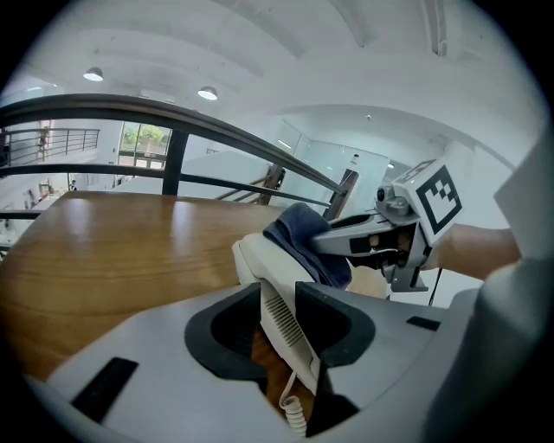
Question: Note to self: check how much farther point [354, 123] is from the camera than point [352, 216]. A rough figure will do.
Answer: around 3.29 m

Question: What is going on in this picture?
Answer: Two grippers are working at a wooden table beside a railing, one holding a dark blue cloth against a cream-coloured object with a coiled cord.

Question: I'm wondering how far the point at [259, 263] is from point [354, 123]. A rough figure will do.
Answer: around 5.44 m

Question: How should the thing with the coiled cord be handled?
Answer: Gently, without tugging the cord.

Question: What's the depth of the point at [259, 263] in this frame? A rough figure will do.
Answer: around 0.14 m

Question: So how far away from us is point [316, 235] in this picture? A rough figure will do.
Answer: around 0.17 m

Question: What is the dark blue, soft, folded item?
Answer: A cloth.

